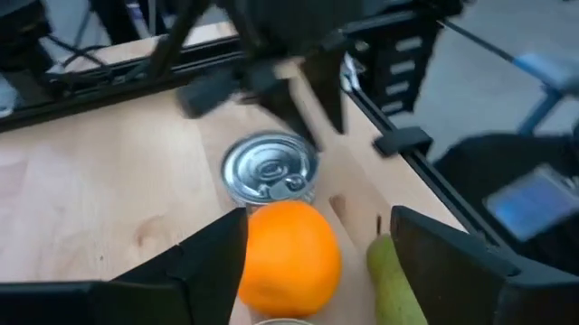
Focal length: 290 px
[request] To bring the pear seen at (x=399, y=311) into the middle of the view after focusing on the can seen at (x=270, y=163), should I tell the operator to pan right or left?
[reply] Right
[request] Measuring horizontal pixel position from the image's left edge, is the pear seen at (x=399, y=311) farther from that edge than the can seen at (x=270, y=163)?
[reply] Yes
